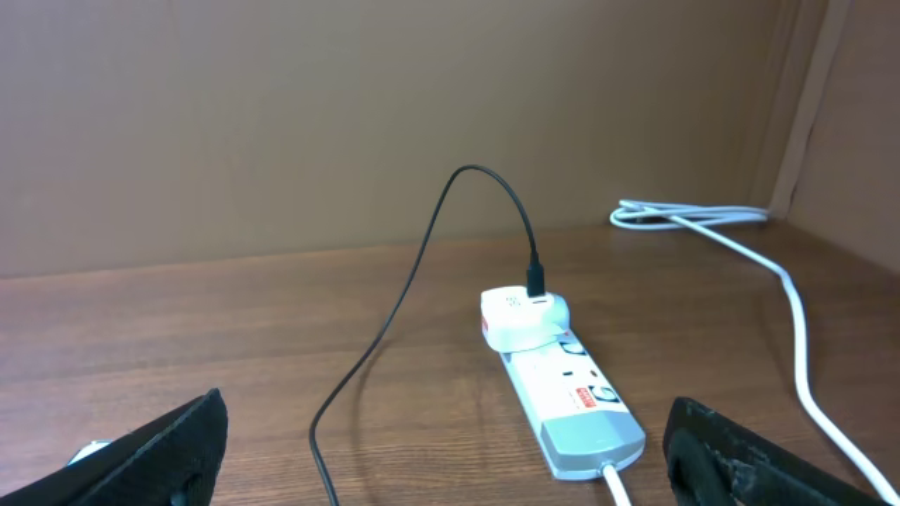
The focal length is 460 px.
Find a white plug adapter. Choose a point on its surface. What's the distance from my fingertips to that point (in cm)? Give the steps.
Where the fingertips would meet: at (444, 419), depth ≈ 9.5 cm
White plug adapter: at (523, 321), depth ≈ 35.6 cm
Ahead = object depth - fingertip depth = 35.6 - 9.5 = 26.1 cm
Right of the fingertips ≈ 6.1 cm
Down from the fingertips ≈ 1.9 cm
Distance = sqrt(ahead^2 + right^2 + down^2) = sqrt(26.1^2 + 6.1^2 + 1.9^2) = 26.9 cm
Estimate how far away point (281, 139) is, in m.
0.566
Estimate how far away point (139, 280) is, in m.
0.577
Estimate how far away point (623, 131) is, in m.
0.604
